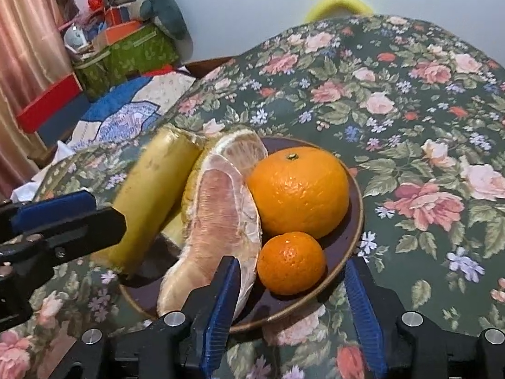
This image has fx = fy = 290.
Moving the floral cloth at pixel (438, 165) horizontally to reach the big orange at pixel (299, 192): right or left?
left
Would a person carrying the pomelo slice over to the floral cloth at pixel (438, 165) have to move it toward the right or the left side of the photo?
right
To get to the floral cloth at pixel (438, 165) in this view, which way must the small mandarin slide, left or right?
right
With the floral cloth at pixel (438, 165) as the goal, is the required motion of the plate at pixel (356, 212) to the left or to the right in the image?
right
For grasp planning: is the width of the small mandarin less than 5 cm? Reply YES or NO.
YES
in terms of distance from the camera, is the floral cloth at pixel (438, 165) farther or closer than the pomelo slice?
farther
